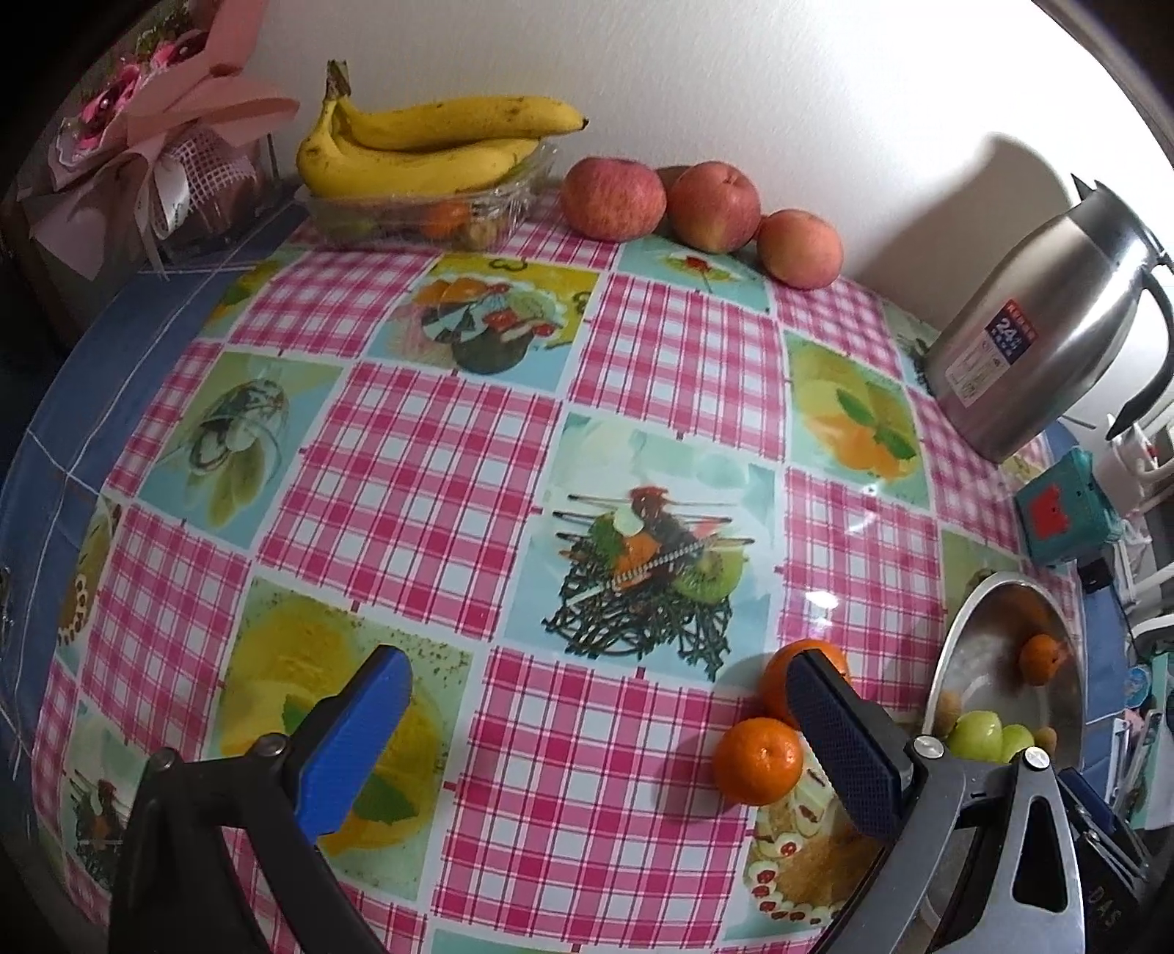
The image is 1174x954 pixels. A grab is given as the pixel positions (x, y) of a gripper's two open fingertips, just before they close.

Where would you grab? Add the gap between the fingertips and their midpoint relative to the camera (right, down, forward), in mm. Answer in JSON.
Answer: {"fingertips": [[724, 824], [761, 694]], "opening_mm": 59, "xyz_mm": [62, 101, 161]}

